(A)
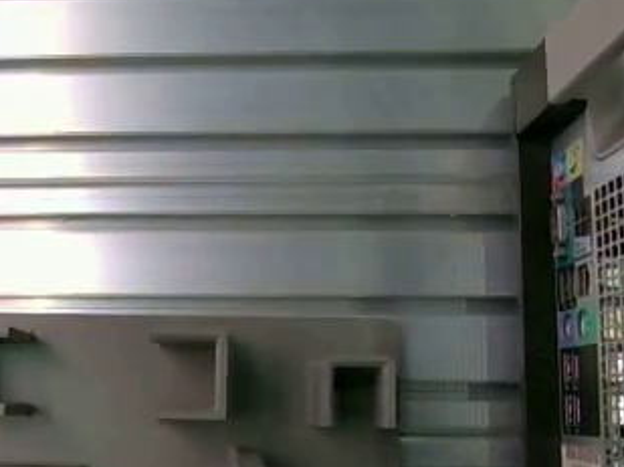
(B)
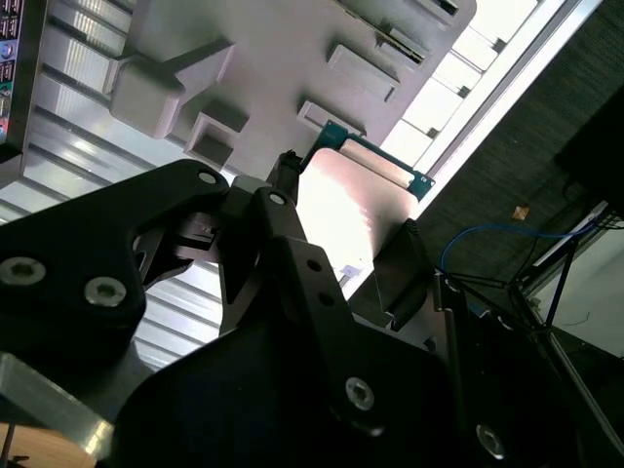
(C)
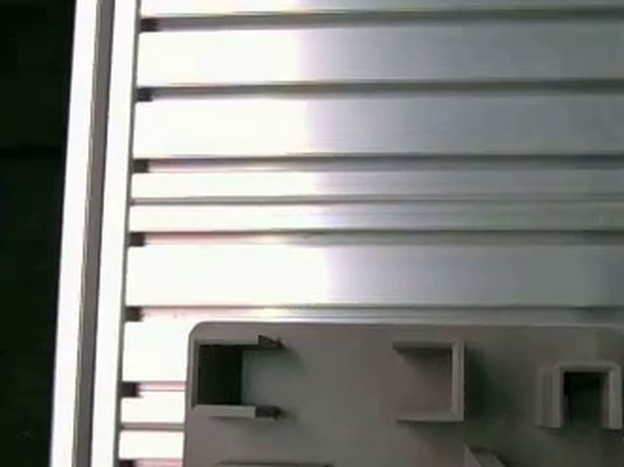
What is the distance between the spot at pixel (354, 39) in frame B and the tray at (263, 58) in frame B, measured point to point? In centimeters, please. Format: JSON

{"estimate_cm": 7.0}

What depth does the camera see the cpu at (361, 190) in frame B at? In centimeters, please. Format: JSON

{"estimate_cm": 15.8}

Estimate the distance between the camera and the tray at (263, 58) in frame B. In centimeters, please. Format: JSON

{"estimate_cm": 29.7}

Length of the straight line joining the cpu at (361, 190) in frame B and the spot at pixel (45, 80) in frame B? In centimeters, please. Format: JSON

{"estimate_cm": 30.4}

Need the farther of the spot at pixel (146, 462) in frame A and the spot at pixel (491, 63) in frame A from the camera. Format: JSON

{"estimate": "spot at pixel (491, 63) in frame A"}

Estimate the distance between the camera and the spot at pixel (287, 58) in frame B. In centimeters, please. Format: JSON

{"estimate_cm": 29.6}

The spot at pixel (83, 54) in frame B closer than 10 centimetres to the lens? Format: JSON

{"estimate": false}

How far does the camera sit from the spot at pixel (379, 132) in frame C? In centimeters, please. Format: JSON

{"estimate_cm": 39.8}

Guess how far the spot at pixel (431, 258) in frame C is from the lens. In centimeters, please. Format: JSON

{"estimate_cm": 37.8}

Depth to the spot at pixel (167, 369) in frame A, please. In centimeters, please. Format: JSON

{"estimate_cm": 35.8}

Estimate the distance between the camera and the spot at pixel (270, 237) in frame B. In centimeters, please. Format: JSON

{"estimate_cm": 9.9}

